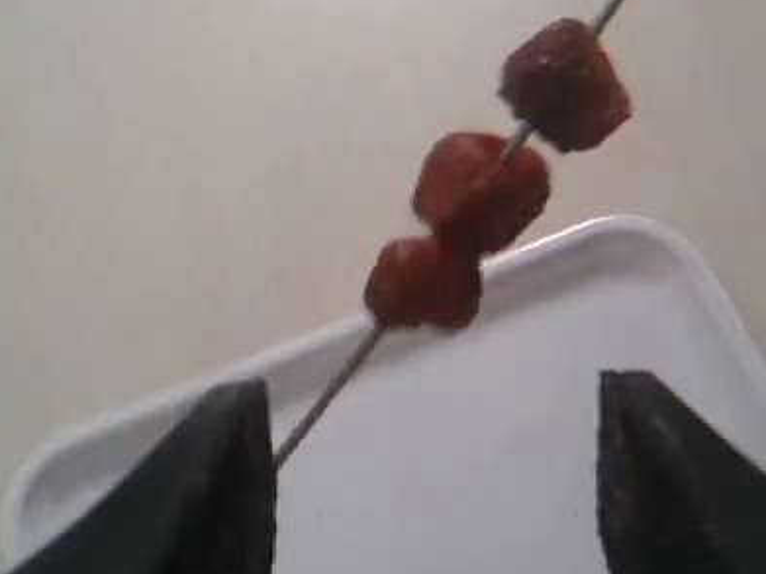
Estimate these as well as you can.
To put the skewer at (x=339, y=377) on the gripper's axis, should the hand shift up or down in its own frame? Down.
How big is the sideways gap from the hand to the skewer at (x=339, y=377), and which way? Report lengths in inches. Left: 1.1 inches.
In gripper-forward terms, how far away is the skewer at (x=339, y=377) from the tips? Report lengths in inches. 7.6 inches.
